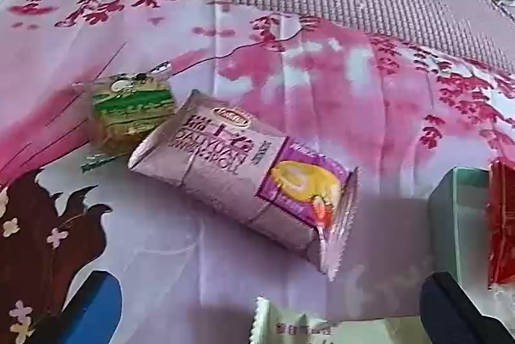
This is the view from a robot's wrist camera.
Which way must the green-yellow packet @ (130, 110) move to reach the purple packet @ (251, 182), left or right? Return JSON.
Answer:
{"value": "right"}
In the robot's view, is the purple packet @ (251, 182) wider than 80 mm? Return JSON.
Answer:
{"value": false}
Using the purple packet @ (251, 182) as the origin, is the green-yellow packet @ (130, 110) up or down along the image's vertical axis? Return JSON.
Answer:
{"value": "up"}
